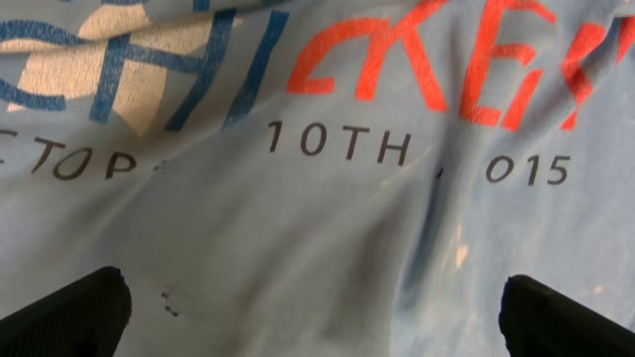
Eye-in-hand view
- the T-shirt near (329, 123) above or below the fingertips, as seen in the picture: above
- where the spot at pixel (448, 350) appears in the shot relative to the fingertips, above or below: below
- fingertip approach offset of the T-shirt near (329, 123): 8.1 centimetres
